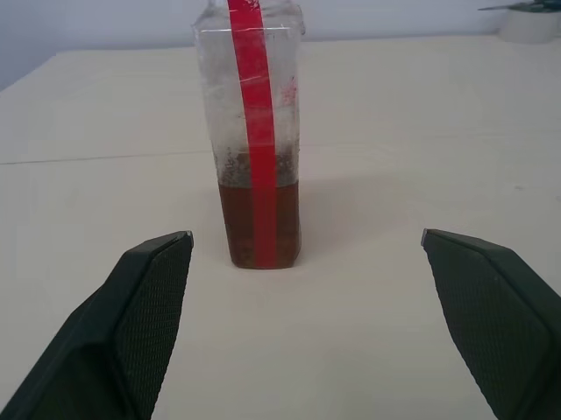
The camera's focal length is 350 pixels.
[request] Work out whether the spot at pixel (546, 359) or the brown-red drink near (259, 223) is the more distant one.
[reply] Of the spot at pixel (546, 359) and the brown-red drink near (259, 223), the camera is farther from the brown-red drink near (259, 223).
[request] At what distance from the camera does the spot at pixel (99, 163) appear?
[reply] The camera sees the spot at pixel (99, 163) at a depth of 297 mm.
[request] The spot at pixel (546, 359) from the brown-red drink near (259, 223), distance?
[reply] The vector from the spot at pixel (546, 359) to the brown-red drink near (259, 223) has a length of 137 mm.
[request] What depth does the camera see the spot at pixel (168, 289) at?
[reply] The camera depth at the spot at pixel (168, 289) is 81 mm.
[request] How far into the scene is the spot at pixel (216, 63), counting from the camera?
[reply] The depth of the spot at pixel (216, 63) is 134 mm.
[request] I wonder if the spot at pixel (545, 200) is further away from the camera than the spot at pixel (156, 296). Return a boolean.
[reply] true
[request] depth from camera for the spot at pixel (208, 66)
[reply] The spot at pixel (208, 66) sits 136 mm from the camera.
